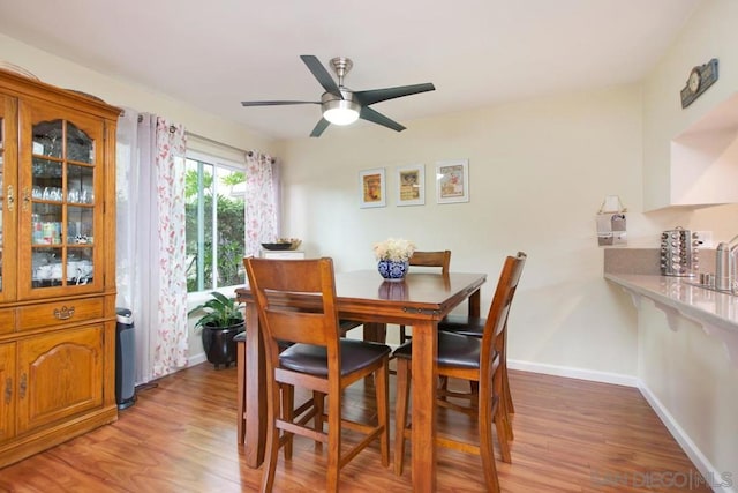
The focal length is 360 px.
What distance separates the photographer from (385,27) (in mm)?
2043

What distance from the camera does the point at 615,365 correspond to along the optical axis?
9.27ft

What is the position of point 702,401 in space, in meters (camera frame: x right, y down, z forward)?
(1.62, 0.75, 1.73)

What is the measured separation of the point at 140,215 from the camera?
8.99 feet

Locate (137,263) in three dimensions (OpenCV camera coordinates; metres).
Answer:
(-1.77, 0.13, 2.73)

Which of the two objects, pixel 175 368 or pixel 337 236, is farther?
pixel 337 236

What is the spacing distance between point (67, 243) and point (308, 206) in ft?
7.76

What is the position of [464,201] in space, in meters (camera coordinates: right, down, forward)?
(0.89, -0.42, 3.33)

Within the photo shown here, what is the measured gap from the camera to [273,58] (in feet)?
7.84

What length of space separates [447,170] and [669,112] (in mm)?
1625

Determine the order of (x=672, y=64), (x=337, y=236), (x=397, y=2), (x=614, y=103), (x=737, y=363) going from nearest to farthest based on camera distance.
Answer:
(x=737, y=363) → (x=397, y=2) → (x=672, y=64) → (x=614, y=103) → (x=337, y=236)

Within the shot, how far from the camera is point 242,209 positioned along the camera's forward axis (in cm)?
389

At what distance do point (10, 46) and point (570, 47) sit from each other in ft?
11.3

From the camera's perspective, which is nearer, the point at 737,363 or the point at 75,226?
the point at 737,363

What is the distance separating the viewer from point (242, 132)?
384cm

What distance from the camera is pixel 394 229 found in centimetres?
366

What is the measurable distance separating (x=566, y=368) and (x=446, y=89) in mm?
2498

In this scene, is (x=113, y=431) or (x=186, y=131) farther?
(x=186, y=131)

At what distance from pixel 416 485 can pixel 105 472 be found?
1.51m

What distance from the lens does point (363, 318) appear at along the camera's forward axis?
148cm

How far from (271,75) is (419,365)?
91.1 inches

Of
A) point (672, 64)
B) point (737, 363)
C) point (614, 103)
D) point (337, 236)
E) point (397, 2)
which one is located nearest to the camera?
point (737, 363)

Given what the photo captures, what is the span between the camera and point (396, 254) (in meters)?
2.08
